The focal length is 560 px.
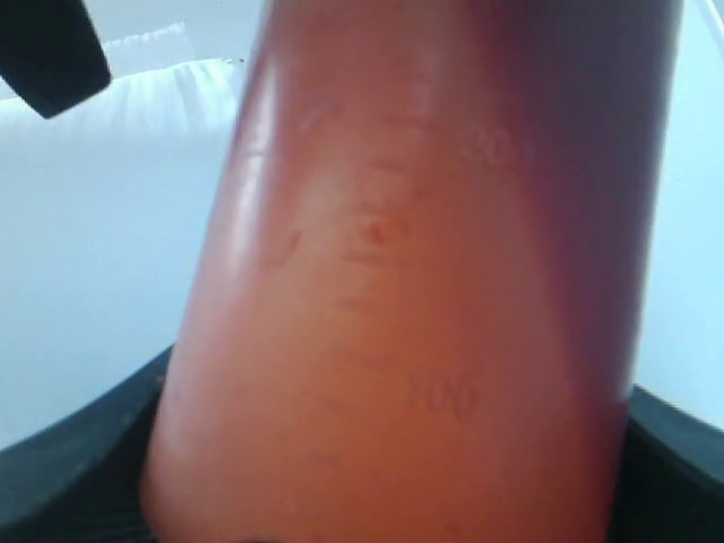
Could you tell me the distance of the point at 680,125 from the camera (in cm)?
26.1

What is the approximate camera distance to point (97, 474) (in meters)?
0.07

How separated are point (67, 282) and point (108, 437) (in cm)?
24.2

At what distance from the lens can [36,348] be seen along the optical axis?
0.952ft

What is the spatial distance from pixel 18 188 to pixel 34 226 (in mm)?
21

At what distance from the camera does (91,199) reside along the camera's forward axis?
29.2cm

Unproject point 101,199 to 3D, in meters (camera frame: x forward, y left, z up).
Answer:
(0.293, 0.135, 0.024)

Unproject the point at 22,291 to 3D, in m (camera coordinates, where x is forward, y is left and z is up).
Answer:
(0.288, 0.173, -0.023)

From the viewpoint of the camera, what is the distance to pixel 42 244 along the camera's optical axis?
289 millimetres

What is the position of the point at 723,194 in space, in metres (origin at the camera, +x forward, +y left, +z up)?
(0.239, -0.154, 0.022)

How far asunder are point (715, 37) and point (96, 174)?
0.29 m

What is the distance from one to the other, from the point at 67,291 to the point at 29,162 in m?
0.07

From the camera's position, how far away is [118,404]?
3.48 inches

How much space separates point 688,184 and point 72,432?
0.27 meters

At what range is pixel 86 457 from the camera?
7.5cm

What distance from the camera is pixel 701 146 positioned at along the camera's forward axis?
9.79 inches

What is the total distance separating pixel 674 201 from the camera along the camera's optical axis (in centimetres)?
26.8
